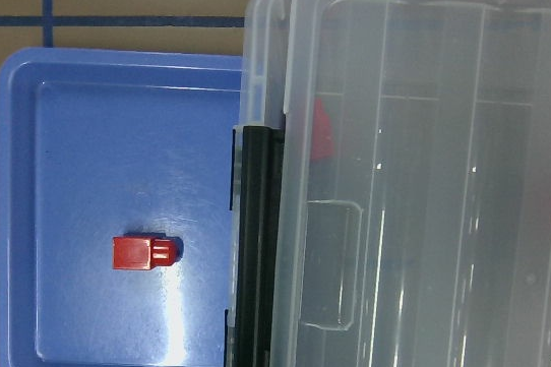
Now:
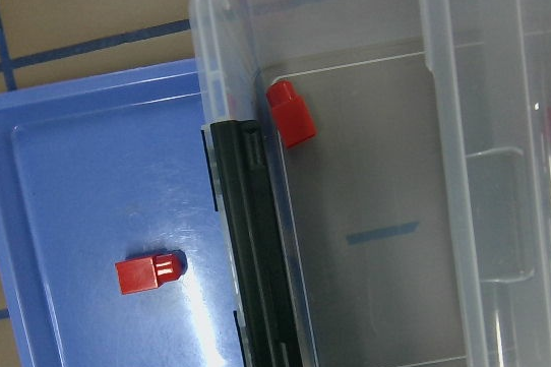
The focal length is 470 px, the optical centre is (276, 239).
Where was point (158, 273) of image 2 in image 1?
[152, 256]
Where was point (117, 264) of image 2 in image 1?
[115, 238]
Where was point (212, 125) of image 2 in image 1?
[246, 127]
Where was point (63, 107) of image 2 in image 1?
[95, 74]
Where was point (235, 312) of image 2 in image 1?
[226, 311]
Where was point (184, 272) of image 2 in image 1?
[178, 260]
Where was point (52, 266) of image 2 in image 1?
[48, 226]
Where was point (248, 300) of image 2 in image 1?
[243, 302]
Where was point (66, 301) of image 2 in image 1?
[55, 263]
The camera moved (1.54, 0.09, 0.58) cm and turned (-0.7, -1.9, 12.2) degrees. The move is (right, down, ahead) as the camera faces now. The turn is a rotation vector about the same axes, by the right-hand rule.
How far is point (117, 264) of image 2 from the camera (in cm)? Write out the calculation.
Same point in image 1: (115, 238)
Lens distortion: small
Corrected for the turn = (115, 238) rotated by (0.7, 1.9, -12.2) degrees = (135, 264)
Disparity in x = 135 - 117 = 18 px
Pixels from centre = 135 - 276 = -141 px
Depth = (focal length × move right - pixels from centre × move ahead) / disparity = (470 × 1.54 - (-141) × 0.58) / 18 = (723.8 - (-81.78)) / 18 = 805.58 / 18 = 44.8 cm
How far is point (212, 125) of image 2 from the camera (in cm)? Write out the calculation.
Same point in image 1: (246, 127)
Lens distortion: small
Corrected for the turn = (246, 127) rotated by (0.7, 1.9, -12.2) degrees = (238, 128)
Disparity in x = 238 - 212 = 26 px
Pixels from centre = 238 - 276 = -38 px
Depth = (focal length × move right - pixels from centre × move ahead) / disparity = (470 × 1.54 - (-38) × 0.58) / 26 = (723.8 - (-22.04)) / 26 = 745.84 / 26 = 28.7 cm
